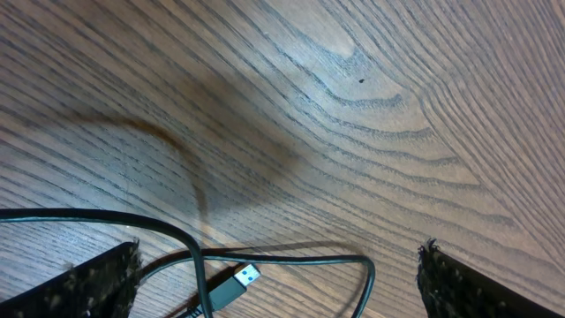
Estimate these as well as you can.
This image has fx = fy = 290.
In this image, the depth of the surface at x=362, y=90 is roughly 150 millimetres.
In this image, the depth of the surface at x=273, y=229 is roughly 169 millimetres.
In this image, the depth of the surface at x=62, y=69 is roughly 119 millimetres.
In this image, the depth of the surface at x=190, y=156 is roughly 144 millimetres.
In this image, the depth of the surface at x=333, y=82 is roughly 145 millimetres.
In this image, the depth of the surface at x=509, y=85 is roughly 168 millimetres.
